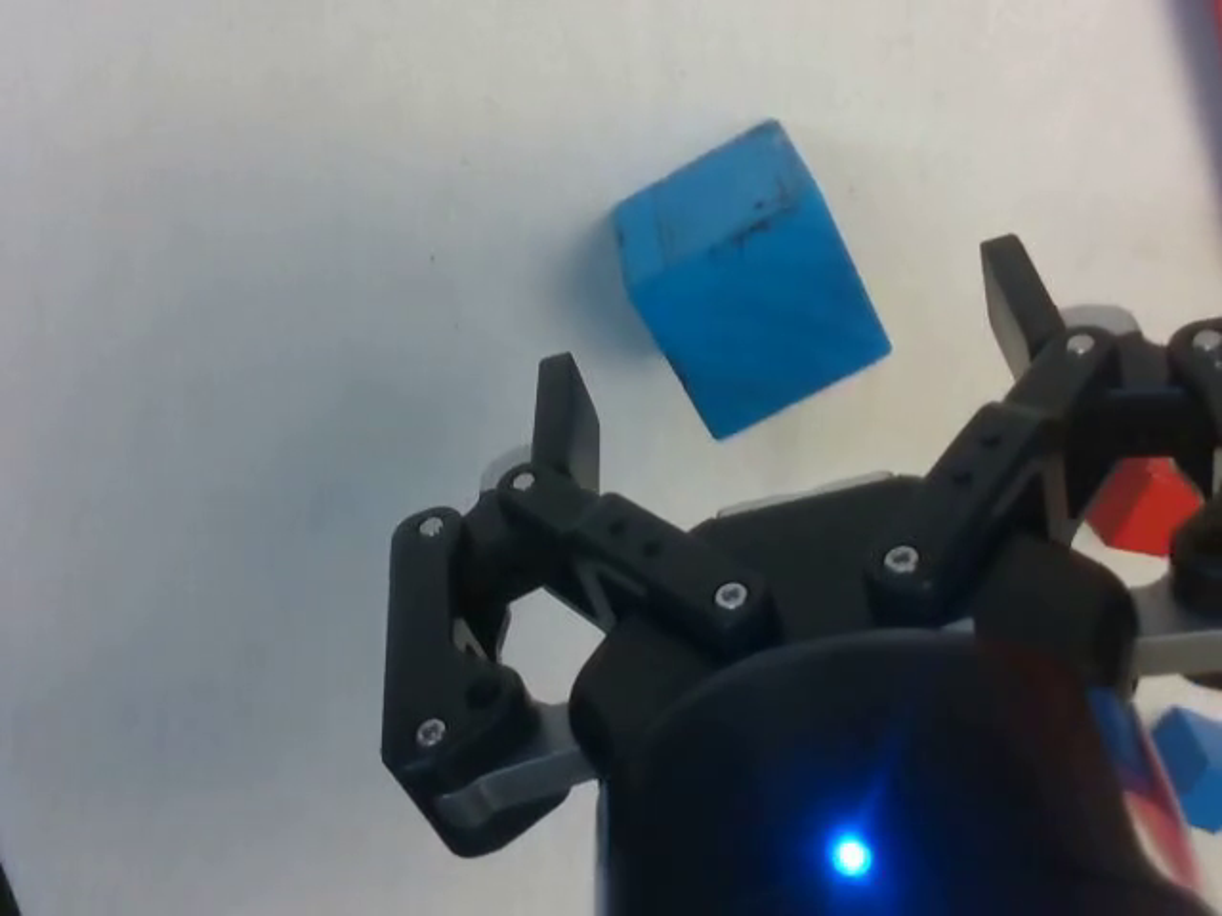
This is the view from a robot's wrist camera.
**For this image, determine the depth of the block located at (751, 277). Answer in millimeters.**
252 mm

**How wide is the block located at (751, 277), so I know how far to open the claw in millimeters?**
46 mm

